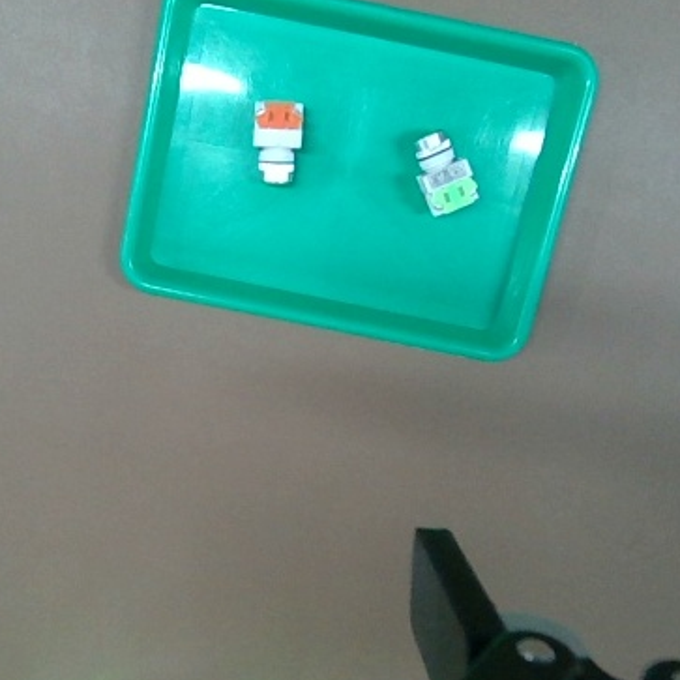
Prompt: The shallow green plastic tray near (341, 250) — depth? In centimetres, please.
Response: 60.5

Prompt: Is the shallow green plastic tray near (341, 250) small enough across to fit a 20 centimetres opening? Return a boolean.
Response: false

